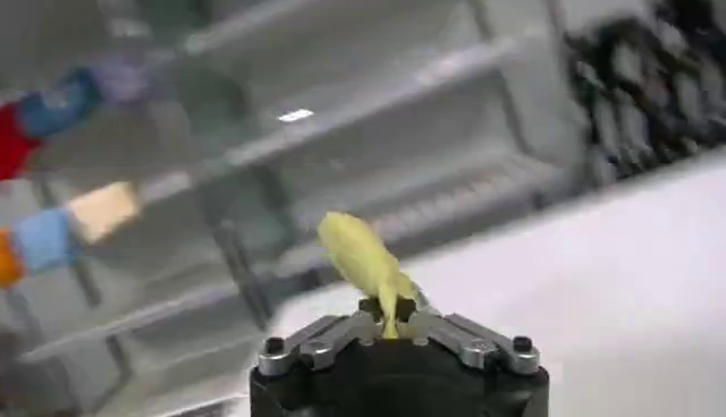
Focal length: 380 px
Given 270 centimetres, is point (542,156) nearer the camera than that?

Yes

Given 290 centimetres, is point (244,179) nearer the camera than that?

Yes

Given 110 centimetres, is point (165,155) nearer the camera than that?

No

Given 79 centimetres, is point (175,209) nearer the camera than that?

No

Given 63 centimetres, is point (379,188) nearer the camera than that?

No

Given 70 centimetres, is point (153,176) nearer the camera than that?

No

